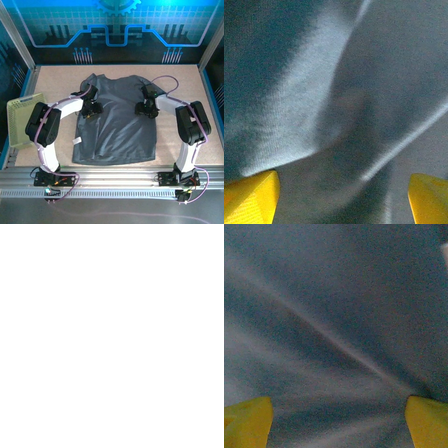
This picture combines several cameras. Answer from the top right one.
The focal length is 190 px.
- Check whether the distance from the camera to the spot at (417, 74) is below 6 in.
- Yes.
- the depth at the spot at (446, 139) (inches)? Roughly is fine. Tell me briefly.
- 5 in from the camera.
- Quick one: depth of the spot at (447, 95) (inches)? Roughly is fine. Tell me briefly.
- Around 4 in.
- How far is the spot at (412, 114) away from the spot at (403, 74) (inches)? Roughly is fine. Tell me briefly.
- Around 1 in, point to point.
